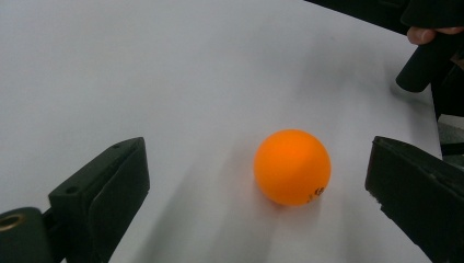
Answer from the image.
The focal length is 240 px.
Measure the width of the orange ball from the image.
3.7 centimeters
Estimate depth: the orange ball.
11.1 centimeters
